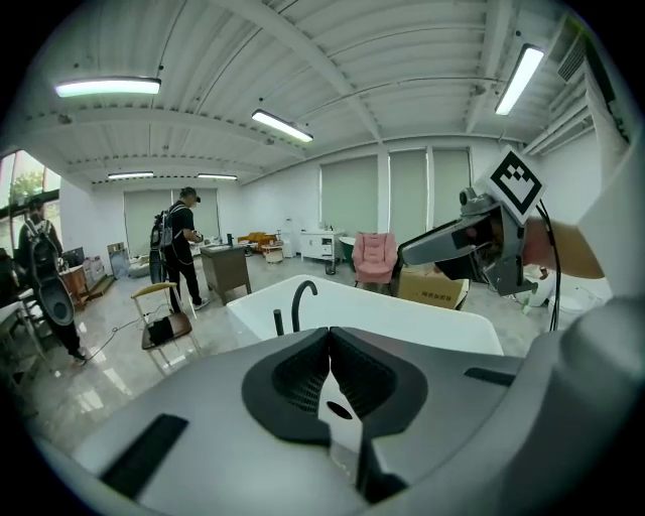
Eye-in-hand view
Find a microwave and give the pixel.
not in view

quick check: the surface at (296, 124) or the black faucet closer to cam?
the black faucet

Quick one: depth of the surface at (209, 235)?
approx. 4.65 metres

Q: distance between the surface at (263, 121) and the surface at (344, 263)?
approx. 3.16 metres

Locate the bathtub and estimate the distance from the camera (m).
(403, 321), 0.81 metres

